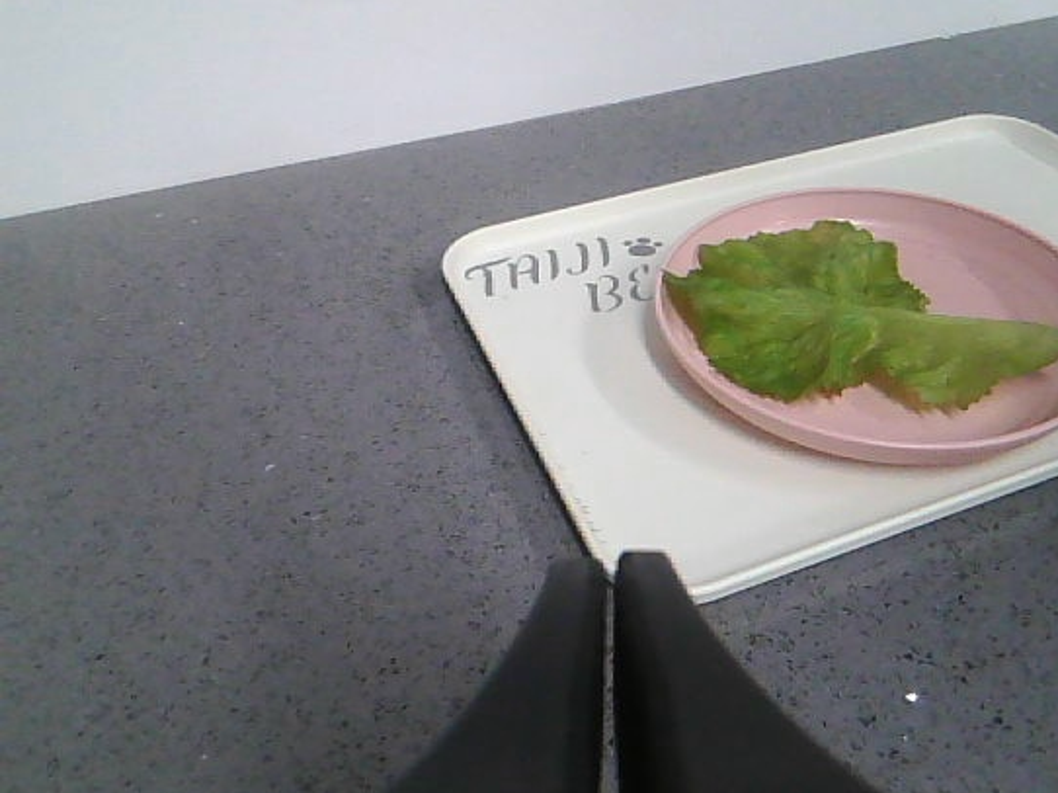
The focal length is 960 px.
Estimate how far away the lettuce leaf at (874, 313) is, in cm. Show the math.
Real span ≈ 15.0 cm
Opposite edges: (674, 302), (1033, 323)
Span in pixels = √((1033 - 674)² + (323 - 302)²) = 360 px
Depth = focal length · real span / span in pixels = 960 · 15.0 / 360 = 40.0 cm
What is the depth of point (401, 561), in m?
0.355
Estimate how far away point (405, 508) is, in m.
0.376
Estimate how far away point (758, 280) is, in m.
0.448
